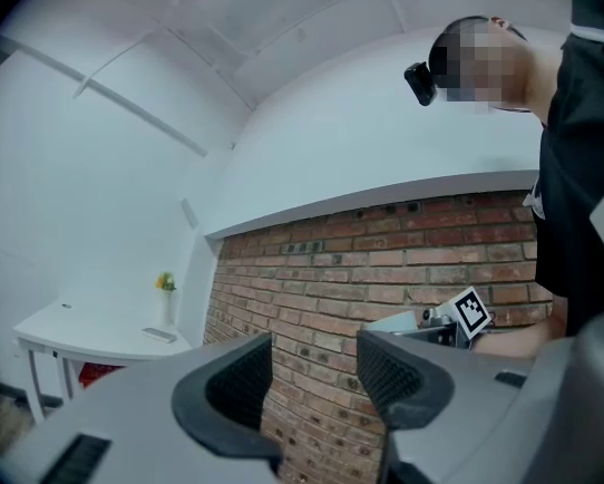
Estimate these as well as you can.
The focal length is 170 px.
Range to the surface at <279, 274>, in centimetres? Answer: About 75.2 centimetres.
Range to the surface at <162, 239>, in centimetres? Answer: About 101.7 centimetres.
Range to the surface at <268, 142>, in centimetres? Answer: About 103.1 centimetres.
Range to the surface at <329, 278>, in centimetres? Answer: About 59.3 centimetres.
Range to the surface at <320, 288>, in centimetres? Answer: About 59.9 centimetres.
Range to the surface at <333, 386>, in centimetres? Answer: About 43.2 centimetres.
